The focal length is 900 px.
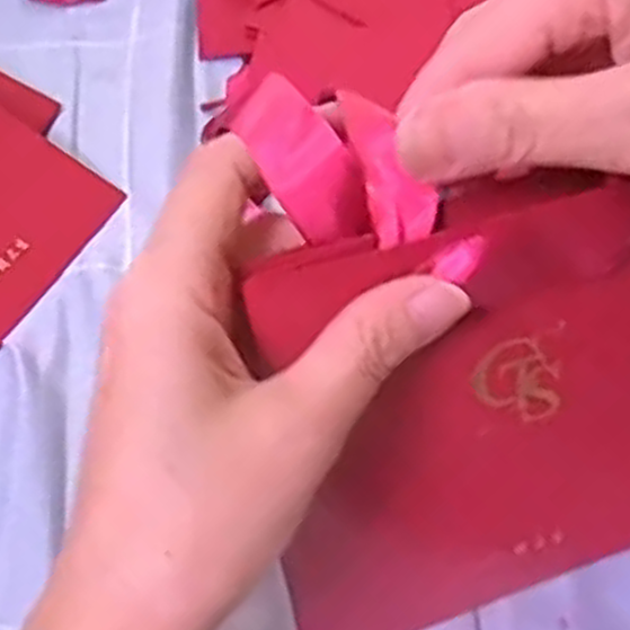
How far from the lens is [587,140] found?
0.654ft

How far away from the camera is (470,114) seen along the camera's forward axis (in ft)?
0.676

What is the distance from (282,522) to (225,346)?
4.1cm

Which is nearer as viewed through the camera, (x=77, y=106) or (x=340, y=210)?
(x=340, y=210)

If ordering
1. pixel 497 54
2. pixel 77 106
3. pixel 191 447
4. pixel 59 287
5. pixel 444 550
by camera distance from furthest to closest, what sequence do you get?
pixel 77 106 → pixel 59 287 → pixel 444 550 → pixel 497 54 → pixel 191 447

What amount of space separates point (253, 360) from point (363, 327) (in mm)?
28

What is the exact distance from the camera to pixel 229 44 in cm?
47.6

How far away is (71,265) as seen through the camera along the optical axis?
0.395 meters

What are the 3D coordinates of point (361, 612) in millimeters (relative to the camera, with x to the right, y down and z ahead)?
(14, 91, 273)

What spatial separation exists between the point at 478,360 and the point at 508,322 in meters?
0.012

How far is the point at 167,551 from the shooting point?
0.182m

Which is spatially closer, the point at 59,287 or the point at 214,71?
the point at 59,287

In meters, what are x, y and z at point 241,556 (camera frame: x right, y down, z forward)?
(-0.016, 0.051, 0.185)

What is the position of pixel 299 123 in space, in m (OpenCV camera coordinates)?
(-0.004, -0.046, 0.221)

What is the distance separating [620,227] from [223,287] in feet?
0.337

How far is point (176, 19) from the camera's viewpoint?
0.497 m

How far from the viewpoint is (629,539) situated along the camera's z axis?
30.2cm

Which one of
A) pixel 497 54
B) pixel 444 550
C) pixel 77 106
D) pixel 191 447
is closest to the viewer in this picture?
pixel 191 447

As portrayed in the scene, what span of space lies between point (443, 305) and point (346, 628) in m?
0.117

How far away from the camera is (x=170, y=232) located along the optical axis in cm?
20.0

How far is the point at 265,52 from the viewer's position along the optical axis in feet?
1.517

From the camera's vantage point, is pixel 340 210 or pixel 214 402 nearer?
pixel 214 402

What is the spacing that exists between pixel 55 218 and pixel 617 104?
0.275 m
